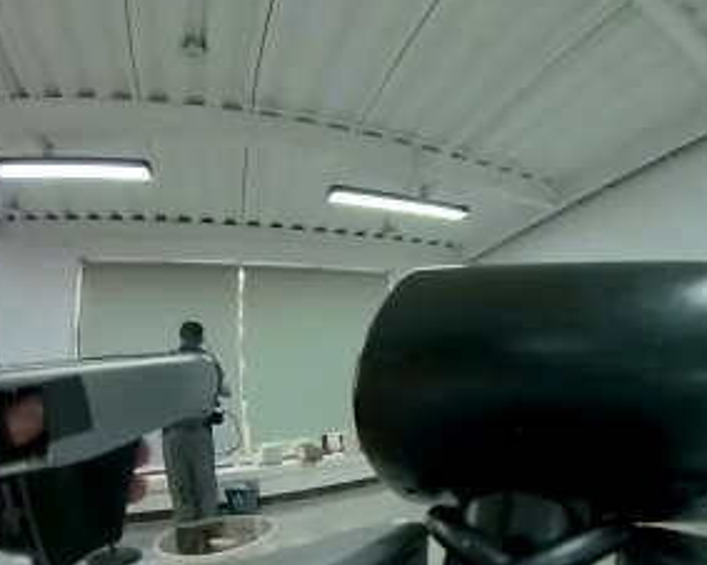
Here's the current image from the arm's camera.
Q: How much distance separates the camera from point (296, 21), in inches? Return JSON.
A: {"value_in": 73}
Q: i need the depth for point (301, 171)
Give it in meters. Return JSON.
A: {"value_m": 3.27}
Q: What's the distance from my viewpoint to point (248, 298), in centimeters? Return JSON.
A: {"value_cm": 439}
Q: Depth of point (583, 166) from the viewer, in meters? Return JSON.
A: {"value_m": 2.79}
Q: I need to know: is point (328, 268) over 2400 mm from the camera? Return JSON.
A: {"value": true}
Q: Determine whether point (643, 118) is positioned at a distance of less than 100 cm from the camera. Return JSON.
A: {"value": false}
